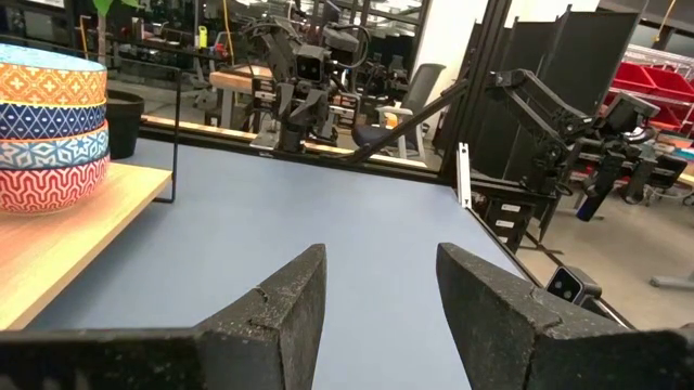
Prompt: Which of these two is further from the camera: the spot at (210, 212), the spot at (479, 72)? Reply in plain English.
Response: The spot at (479, 72), I'd say.

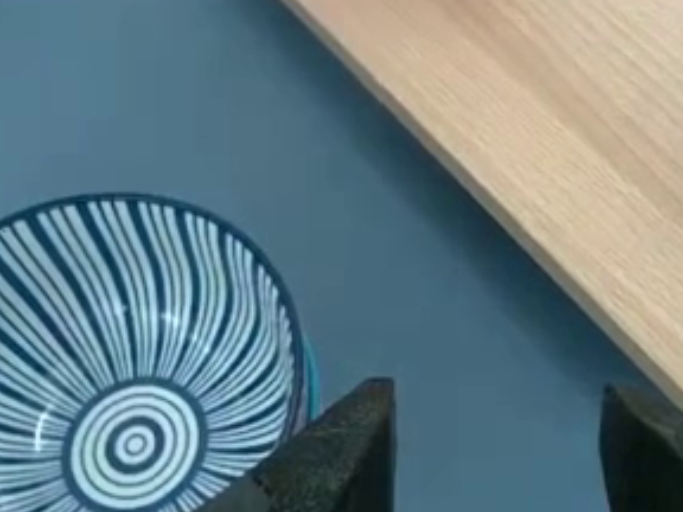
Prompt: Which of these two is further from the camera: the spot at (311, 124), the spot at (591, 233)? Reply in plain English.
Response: The spot at (311, 124), I'd say.

